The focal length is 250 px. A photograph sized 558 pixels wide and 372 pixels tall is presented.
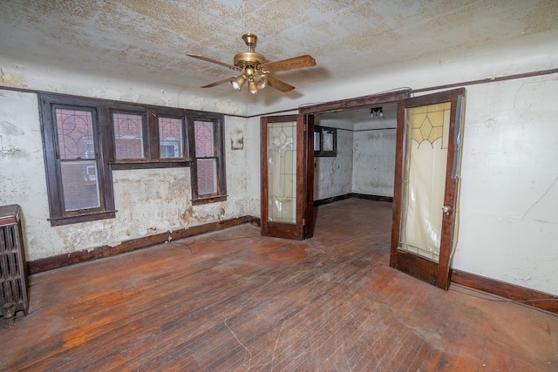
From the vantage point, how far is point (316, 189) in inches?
293

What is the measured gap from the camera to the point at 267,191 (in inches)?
180

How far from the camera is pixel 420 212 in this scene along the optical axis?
3.09 metres

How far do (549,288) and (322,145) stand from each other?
5.69 metres

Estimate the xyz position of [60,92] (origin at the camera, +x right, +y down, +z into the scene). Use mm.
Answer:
(-2841, -1214, 3238)

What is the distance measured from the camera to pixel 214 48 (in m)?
2.46

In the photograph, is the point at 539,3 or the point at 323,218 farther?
the point at 323,218

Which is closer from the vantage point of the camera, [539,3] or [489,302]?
[539,3]

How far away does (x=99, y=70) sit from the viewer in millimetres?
3086

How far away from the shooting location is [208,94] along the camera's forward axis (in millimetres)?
4367

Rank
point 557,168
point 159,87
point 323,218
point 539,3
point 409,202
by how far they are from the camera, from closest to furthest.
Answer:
point 539,3 < point 557,168 < point 409,202 < point 159,87 < point 323,218

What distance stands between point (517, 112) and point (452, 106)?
57cm

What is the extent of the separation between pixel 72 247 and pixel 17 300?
1229 millimetres

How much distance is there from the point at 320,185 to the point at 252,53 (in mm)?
5790

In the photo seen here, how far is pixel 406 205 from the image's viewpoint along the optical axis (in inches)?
126

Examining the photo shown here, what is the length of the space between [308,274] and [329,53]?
2569 mm

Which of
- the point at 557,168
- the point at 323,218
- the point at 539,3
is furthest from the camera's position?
the point at 323,218

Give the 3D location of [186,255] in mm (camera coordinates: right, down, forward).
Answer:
(-1408, 1057, 3773)

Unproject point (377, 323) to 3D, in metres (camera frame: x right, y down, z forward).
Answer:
(0.88, 1.24, 2.24)

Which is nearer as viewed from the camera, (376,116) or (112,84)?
(112,84)

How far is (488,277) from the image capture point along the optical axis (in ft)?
9.00

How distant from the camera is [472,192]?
2.80m

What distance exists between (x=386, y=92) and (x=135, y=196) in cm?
401
